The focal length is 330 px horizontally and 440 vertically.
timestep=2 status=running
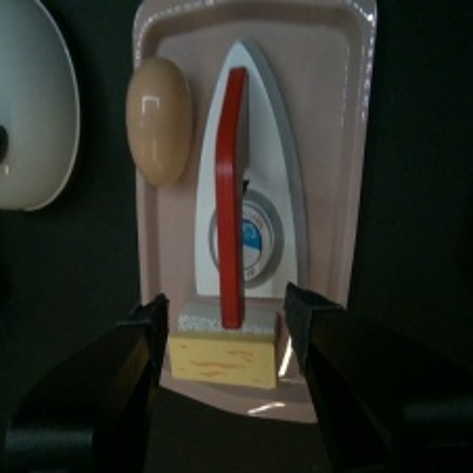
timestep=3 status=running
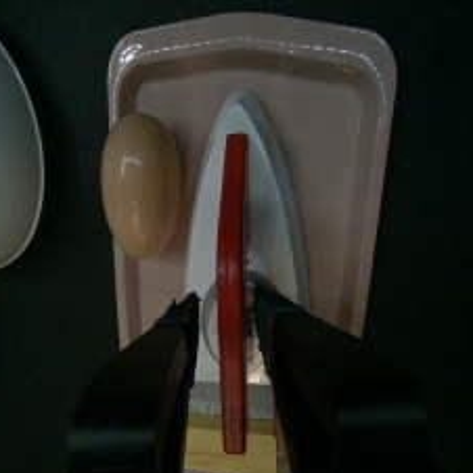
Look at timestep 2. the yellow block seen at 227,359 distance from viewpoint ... 222 mm.
